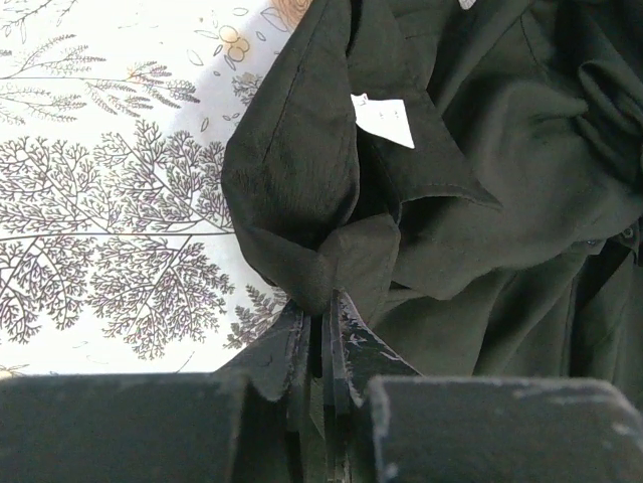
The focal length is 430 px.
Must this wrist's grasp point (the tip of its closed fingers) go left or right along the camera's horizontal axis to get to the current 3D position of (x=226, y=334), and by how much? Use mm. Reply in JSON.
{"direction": "left", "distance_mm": 48}

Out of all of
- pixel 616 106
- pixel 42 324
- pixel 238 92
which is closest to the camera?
pixel 42 324

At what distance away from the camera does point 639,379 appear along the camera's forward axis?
0.391 meters

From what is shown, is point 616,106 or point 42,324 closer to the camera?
point 42,324

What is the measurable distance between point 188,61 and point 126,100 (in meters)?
0.035

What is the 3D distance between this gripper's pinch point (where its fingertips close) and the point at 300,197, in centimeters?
3.6

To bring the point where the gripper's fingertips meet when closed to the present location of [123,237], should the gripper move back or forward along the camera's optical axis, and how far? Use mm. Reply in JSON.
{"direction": "forward", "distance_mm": 43}

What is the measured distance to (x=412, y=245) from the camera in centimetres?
20.6

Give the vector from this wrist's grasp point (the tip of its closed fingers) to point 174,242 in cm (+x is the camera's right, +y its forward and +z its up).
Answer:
(-6.9, 5.3, 2.0)

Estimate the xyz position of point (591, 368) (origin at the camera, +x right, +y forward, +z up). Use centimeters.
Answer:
(21.9, 34.2, -10.3)

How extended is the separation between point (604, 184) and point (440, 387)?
14.71 inches

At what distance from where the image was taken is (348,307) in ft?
0.390

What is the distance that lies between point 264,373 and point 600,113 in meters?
0.367

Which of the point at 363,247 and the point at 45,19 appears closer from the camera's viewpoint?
the point at 363,247

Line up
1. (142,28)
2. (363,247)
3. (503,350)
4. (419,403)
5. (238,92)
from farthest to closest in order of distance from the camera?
(503,350), (238,92), (142,28), (363,247), (419,403)

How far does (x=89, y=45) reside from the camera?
0.187 meters

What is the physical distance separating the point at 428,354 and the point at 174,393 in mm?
223

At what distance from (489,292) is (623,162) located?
187 mm

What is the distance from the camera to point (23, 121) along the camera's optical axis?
175mm

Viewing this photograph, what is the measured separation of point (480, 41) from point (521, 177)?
3.73 inches

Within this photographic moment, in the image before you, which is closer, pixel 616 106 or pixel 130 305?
pixel 130 305

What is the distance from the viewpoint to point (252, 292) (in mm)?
221

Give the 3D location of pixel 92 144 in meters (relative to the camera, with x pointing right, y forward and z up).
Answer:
(-0.098, 0.187, 0.042)

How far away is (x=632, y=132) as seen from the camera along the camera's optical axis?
330mm

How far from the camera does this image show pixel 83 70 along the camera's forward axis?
0.185m

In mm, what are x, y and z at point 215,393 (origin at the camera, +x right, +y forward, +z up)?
(-8, 33, -12)

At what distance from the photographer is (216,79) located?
214 millimetres
